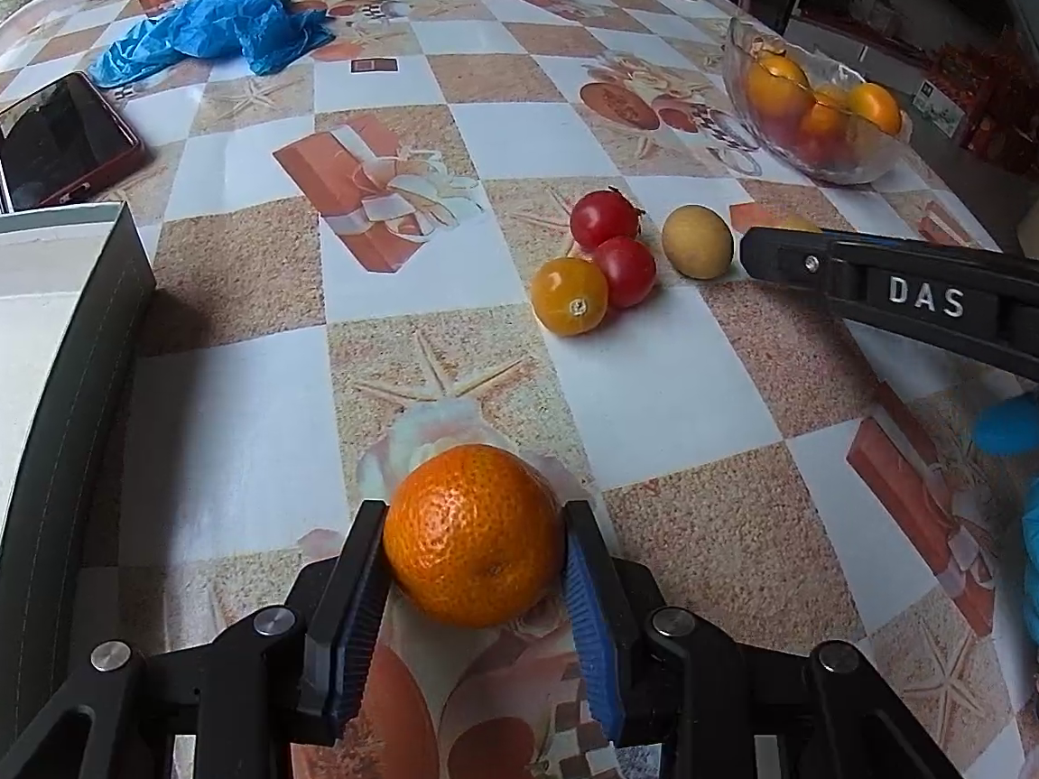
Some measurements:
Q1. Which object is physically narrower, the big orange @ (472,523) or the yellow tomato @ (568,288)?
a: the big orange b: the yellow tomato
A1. b

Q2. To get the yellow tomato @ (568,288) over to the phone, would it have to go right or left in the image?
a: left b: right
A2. a

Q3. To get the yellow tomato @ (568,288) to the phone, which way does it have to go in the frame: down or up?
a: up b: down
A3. a

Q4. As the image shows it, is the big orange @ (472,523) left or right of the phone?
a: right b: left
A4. a

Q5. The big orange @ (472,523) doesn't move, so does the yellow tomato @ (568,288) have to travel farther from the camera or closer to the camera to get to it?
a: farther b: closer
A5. b

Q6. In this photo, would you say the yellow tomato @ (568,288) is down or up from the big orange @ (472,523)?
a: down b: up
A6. b

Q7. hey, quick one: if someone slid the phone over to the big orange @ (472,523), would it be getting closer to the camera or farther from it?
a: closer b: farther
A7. a

